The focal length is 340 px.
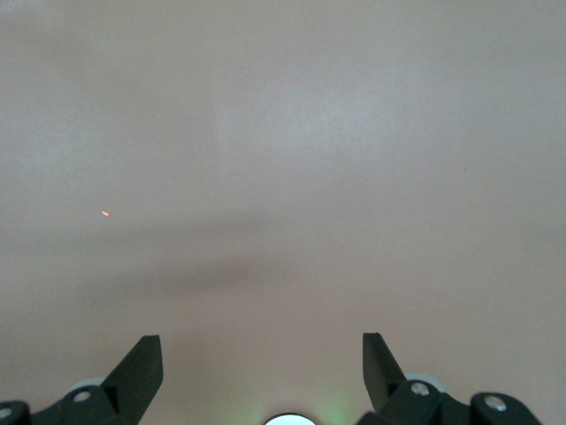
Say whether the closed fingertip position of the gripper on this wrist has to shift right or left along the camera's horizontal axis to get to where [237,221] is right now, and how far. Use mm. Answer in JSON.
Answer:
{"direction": "left", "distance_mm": 82}

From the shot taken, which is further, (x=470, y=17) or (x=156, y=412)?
(x=156, y=412)

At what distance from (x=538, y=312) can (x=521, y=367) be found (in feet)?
0.42

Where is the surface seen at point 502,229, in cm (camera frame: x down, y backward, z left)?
(3.2, -67.7, -43.4)

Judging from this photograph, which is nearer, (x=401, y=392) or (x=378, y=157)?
(x=401, y=392)

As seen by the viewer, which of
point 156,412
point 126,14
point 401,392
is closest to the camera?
point 401,392

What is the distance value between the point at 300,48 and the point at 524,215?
54.5cm

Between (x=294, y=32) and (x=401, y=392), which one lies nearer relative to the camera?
(x=401, y=392)

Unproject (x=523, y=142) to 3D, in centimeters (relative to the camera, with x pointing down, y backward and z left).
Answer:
(-13.6, -65.3, -45.8)

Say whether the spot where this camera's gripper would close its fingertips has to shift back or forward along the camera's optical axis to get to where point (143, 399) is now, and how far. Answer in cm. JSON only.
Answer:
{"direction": "back", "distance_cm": 3.6}

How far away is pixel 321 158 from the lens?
653 millimetres

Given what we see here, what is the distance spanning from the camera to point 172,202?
0.66 meters

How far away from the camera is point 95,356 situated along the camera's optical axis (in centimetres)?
70.4

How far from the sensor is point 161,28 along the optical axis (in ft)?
2.02

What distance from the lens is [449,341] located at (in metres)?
0.71

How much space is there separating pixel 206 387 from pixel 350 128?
0.60 m

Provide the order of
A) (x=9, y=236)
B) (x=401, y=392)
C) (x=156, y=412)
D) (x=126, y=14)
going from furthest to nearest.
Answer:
(x=156, y=412) > (x=9, y=236) > (x=126, y=14) > (x=401, y=392)

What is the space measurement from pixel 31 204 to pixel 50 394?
402 millimetres

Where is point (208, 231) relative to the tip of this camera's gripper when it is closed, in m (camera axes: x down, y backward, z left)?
(-0.025, -0.506, 0.140)

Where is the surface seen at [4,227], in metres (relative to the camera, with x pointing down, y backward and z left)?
(0.028, -0.663, 0.548)

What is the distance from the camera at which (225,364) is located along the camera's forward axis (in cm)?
71.0

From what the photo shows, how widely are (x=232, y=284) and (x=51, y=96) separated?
490 mm

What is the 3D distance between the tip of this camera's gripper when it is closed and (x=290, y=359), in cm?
59.9

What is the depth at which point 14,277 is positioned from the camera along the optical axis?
0.68 m

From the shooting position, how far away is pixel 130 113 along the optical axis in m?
0.64

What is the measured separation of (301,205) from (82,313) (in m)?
0.49

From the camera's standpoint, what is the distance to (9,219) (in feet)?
2.17
